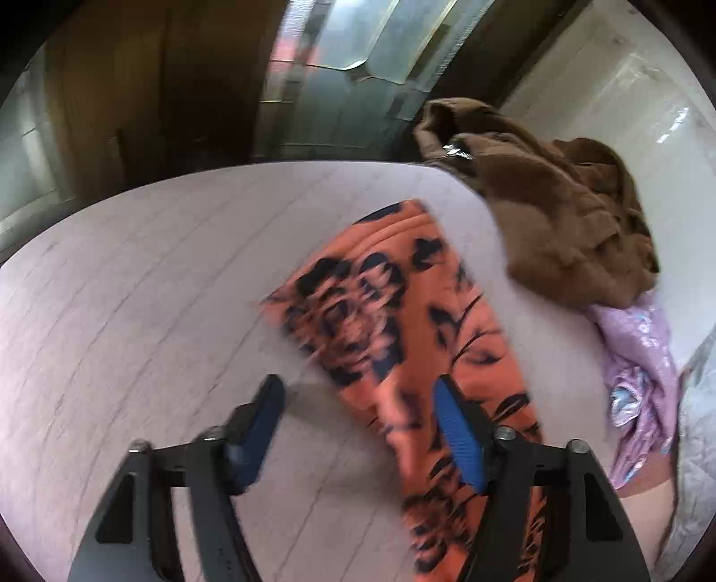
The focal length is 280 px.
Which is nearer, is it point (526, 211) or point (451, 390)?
point (451, 390)

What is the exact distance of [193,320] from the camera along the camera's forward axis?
12.1 centimetres

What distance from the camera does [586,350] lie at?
0.231 meters

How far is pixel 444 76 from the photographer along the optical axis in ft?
1.301

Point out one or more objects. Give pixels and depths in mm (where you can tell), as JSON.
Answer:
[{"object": "bed", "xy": [134, 313], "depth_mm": 109}, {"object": "lilac garment", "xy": [640, 358]}, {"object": "brown fleece garment", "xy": [559, 210], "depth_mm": 218}]

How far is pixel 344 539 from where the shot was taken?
0.335 feet

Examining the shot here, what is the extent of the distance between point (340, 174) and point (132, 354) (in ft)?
0.622

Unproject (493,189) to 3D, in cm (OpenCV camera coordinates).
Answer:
(14.2, -12.3, 24.6)

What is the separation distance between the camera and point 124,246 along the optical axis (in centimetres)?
11.8

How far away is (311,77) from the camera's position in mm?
349

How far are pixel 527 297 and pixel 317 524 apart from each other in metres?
0.240

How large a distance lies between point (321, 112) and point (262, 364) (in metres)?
0.494

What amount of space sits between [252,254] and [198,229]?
1.55 inches

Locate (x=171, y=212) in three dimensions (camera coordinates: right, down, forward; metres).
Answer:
(-0.117, -0.060, 0.138)

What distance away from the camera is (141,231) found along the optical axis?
12.6 cm

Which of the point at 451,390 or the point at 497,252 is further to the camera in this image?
the point at 497,252

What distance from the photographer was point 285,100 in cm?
37.7

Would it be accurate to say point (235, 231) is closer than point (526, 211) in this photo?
Yes
